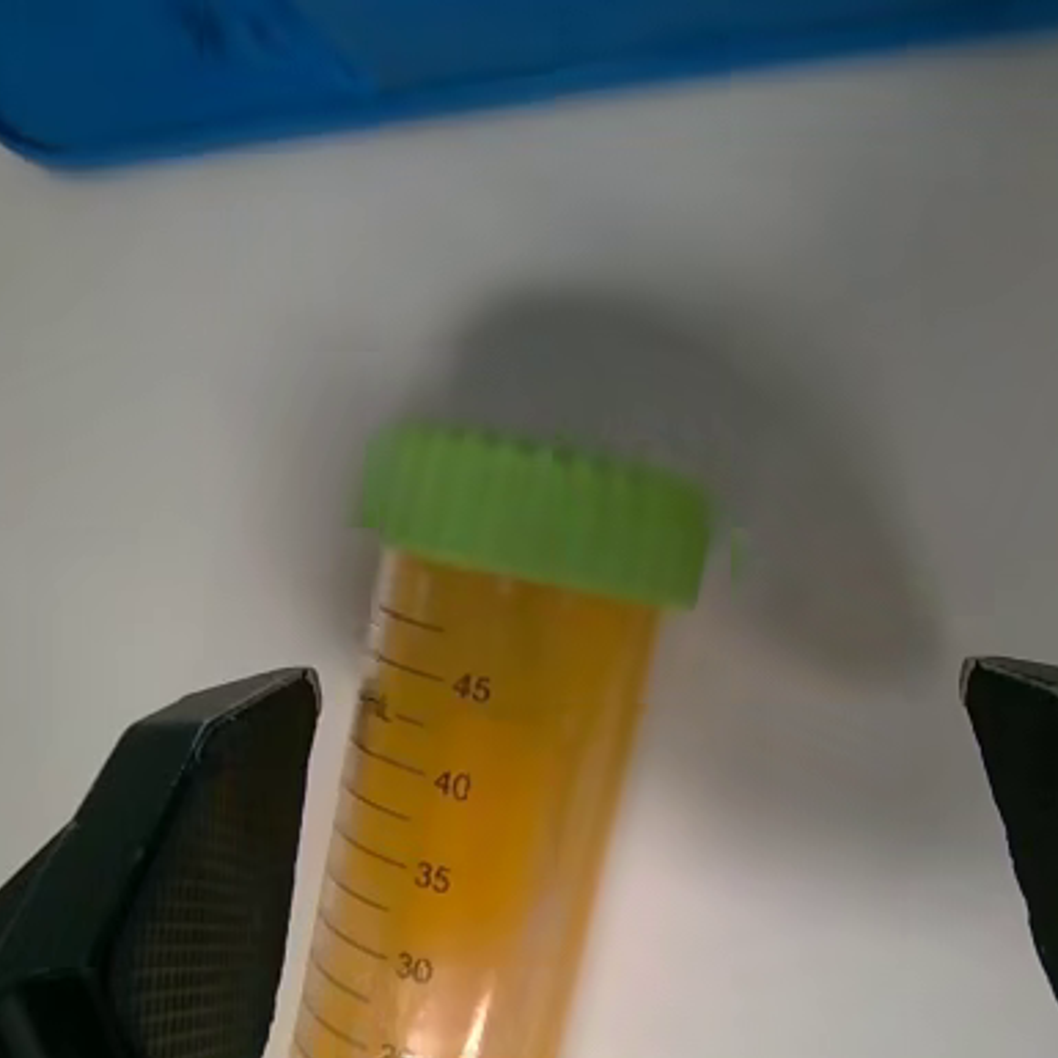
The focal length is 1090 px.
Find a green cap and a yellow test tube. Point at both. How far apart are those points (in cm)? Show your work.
Green cap: at (485, 501), depth ~ 10.3 cm
Yellow test tube: at (534, 556), depth ~ 10.3 cm
Offset in the image plane ~ 0.7 cm
Depth offset = 10.3 - 10.3 = 0.0 cm
Straight-line distance = sqrt(offset in the image plane**2 + depth offset**2) = sqrt(0.7**2 + 0.0**2) = 0.7 cm
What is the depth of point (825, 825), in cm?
12.0
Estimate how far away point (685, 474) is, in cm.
12.4
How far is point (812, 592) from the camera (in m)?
0.12
